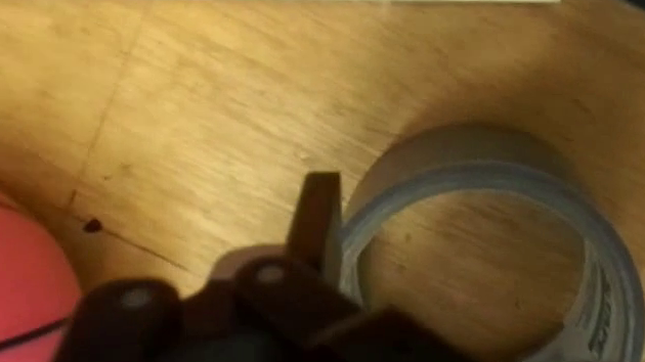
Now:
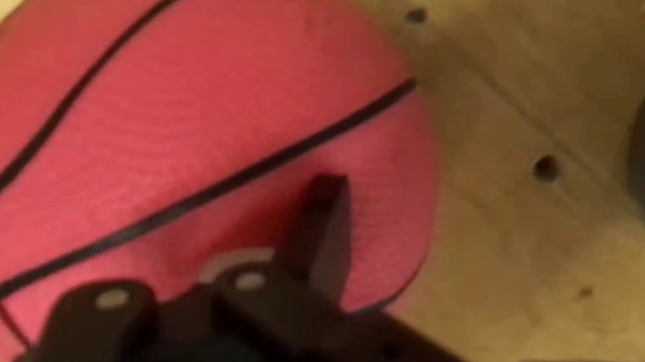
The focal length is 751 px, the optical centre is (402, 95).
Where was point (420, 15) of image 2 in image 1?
[95, 226]
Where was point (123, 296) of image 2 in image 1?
on the gripper
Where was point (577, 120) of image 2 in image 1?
hidden
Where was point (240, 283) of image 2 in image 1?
on the gripper
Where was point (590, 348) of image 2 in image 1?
out of view
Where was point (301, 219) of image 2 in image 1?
on the gripper
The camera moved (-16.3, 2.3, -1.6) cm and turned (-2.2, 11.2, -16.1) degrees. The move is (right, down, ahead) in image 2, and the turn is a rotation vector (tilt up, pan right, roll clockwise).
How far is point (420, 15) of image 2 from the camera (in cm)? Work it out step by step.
Match in image 1: (95, 226)
Lens distortion: small
With the camera's turn undone = (95, 226) rotated by (2.2, -11.2, 16.1) degrees = (-114, 88)
Parallax in x = -114 − 420 = -534 px
Pixels from centre = -114 − 402 = -516 px
Depth = (focal length × move right − pixels from centre × move ahead) ÷ parallax = (751 × (-16.3) − (-516) × (-1.6)) ÷ (-534) = (-12241.3 − 825.6) ÷ (-534) = -13066.9 ÷ (-534) = 24.5 cm
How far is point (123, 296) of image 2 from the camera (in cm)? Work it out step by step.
Match in image 1: it moves with the camera, so can't triangulate
Estimated depth ≈ 10.6 cm
